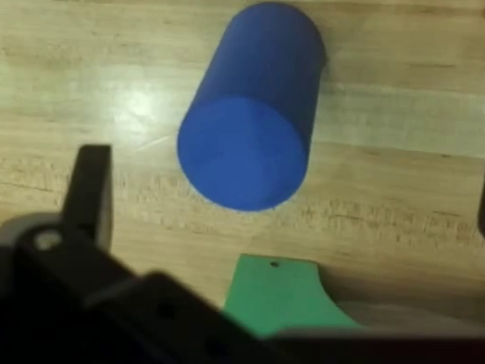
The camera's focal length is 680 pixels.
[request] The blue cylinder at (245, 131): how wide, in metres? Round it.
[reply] 0.03 metres
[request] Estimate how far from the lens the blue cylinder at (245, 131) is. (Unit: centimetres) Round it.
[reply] 19 centimetres
